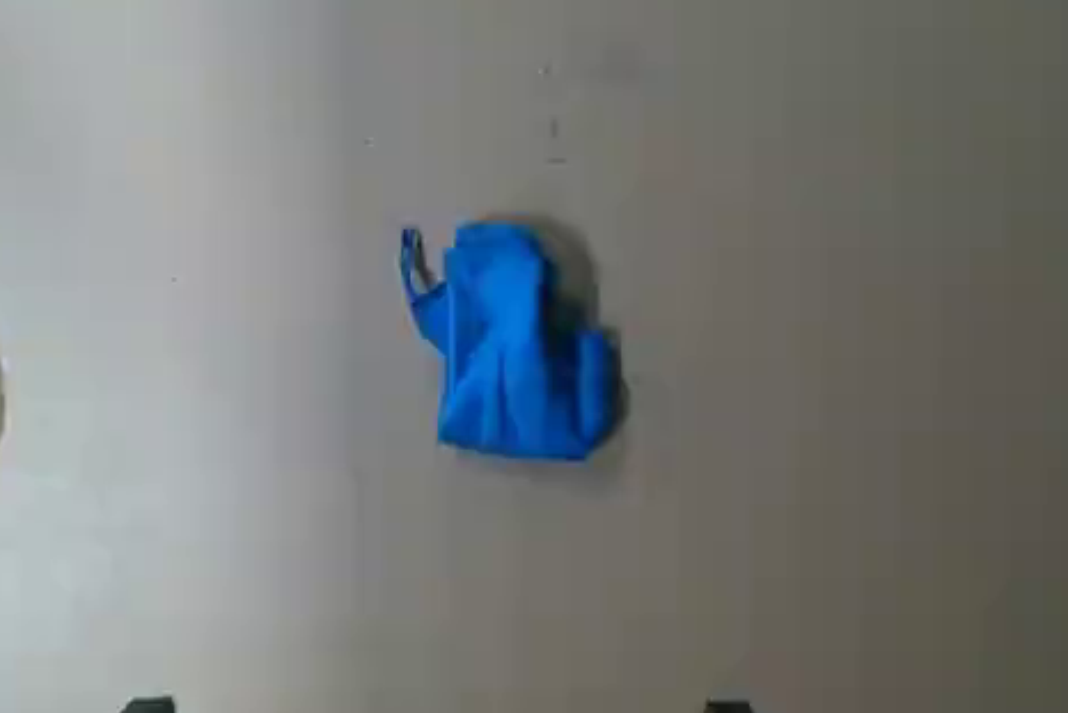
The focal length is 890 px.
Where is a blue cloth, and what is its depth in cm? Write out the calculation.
Location: (530, 377)
Edge pixels: (488, 223), (541, 457)
Apparent size = √((541 − 488)² + (457 − 223)²) = 240 px
True size ≈ 15.0 cm
Distance = focal length × true size ÷ apparent size = 890 × 15.0 ÷ 240 = 55.6 cm
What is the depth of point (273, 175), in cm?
57.0
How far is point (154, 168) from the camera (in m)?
0.57
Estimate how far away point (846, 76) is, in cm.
54.9
